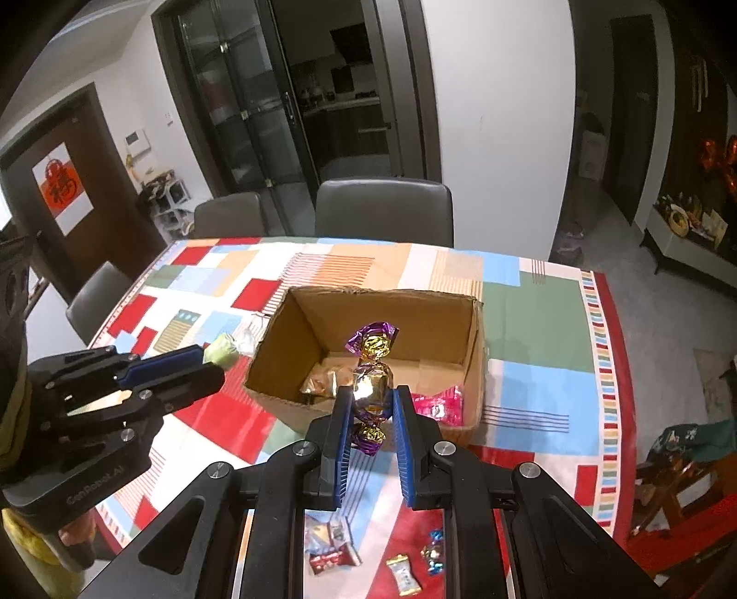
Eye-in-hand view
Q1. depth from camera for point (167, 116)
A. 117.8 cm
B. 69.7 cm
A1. A.

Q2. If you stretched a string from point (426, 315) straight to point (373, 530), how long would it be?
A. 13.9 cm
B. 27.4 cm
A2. B.

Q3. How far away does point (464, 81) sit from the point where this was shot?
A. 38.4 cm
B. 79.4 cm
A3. B.

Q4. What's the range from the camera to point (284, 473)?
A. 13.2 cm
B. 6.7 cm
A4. B.

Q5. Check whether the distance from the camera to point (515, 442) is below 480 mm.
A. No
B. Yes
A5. B.

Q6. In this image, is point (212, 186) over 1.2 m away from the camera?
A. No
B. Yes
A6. B.

